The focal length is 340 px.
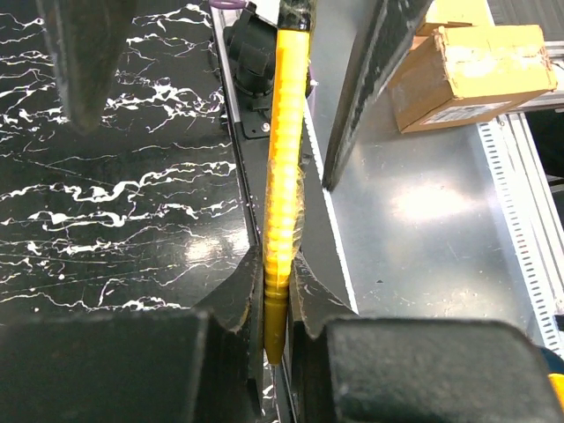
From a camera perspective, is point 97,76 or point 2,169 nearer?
point 97,76

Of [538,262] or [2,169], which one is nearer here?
[2,169]

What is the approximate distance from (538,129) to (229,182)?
2.468 ft

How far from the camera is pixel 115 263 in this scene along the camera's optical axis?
18.71 inches

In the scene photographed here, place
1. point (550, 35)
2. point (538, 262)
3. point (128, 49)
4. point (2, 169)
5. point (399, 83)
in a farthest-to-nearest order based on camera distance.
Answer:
point (550, 35), point (538, 262), point (399, 83), point (128, 49), point (2, 169)

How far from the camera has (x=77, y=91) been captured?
0.113m

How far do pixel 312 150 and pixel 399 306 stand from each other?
0.292 meters

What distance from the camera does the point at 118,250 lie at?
0.479 metres

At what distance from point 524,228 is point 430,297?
25.0 centimetres

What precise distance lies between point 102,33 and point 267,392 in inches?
19.24

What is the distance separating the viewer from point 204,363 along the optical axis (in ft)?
0.121

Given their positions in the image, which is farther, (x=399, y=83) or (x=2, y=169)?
(x=399, y=83)

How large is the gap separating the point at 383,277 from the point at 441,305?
114 millimetres

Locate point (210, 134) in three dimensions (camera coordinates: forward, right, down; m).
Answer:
(0.541, -0.115, -0.127)

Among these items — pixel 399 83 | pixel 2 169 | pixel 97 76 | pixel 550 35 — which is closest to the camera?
pixel 97 76

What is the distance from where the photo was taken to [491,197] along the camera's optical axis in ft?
2.099

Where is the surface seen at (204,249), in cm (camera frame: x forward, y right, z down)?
(50.6, -11.5, 5.2)

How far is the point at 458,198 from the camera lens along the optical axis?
2.040ft

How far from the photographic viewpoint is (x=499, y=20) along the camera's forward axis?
73.4 centimetres

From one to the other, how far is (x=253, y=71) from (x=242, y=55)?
0.089ft

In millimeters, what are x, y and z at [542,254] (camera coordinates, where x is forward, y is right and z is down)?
(642, 490, 75)

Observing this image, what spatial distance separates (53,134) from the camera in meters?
0.487

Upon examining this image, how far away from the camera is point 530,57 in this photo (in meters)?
0.535
